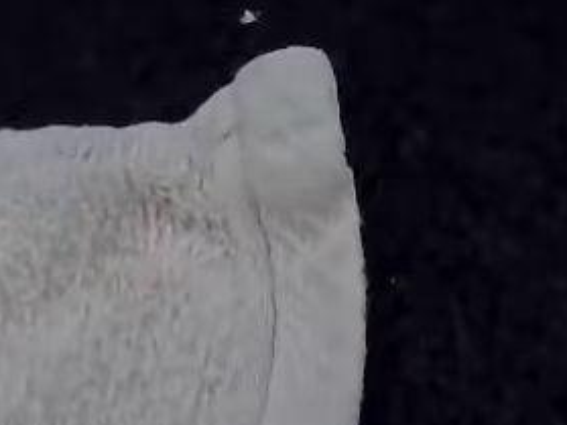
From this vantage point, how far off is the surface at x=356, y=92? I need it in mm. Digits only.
167
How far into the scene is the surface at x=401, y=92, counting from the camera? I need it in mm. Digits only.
166
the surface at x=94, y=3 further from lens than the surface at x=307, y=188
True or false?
true
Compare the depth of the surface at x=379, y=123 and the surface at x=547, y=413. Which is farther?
surface at x=379, y=123
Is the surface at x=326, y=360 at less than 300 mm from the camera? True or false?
true
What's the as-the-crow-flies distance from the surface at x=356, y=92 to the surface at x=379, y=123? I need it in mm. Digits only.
6
